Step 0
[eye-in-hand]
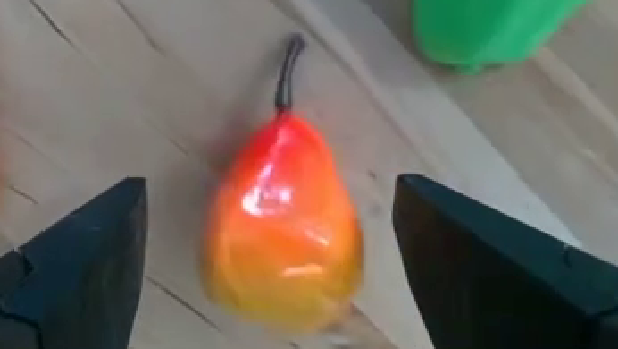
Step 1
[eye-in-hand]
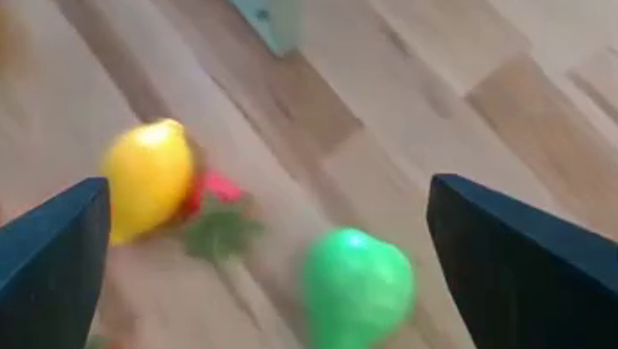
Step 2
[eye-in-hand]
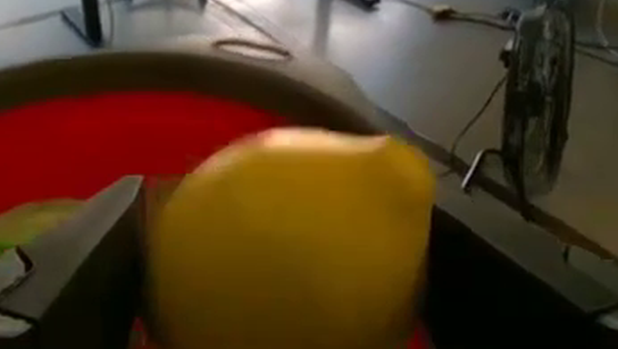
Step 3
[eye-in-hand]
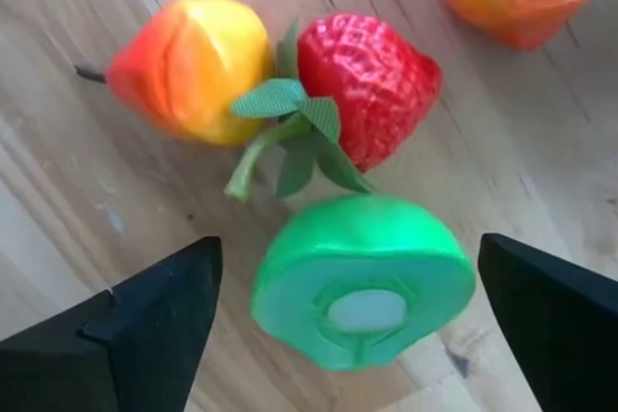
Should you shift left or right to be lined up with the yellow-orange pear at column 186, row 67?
Left.

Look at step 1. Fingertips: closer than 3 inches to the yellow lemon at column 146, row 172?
No.

